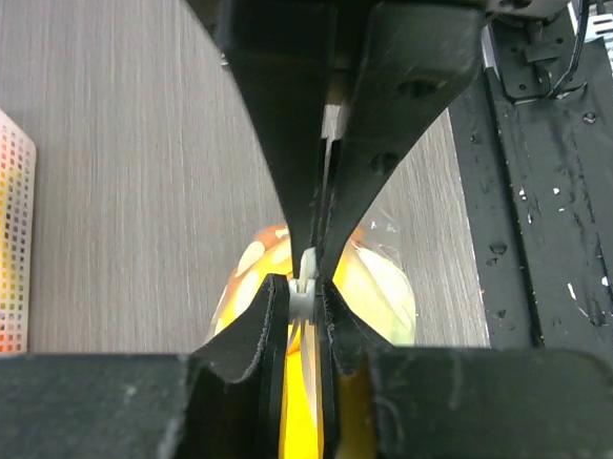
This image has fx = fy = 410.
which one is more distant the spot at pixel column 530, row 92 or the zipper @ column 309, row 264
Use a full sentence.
In terms of distance to the camera, between the spot at pixel column 530, row 92 and the zipper @ column 309, row 264 the larger belongs to the spot at pixel column 530, row 92.
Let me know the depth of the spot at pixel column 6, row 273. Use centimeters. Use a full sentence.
The z-distance from the camera to the spot at pixel column 6, row 273 is 42.0 cm.
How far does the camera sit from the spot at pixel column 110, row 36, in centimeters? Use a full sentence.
As far as I can tell, the spot at pixel column 110, row 36 is 52.2 cm from the camera.
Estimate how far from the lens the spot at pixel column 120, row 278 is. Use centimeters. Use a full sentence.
The z-distance from the camera to the spot at pixel column 120, row 278 is 44.4 cm.
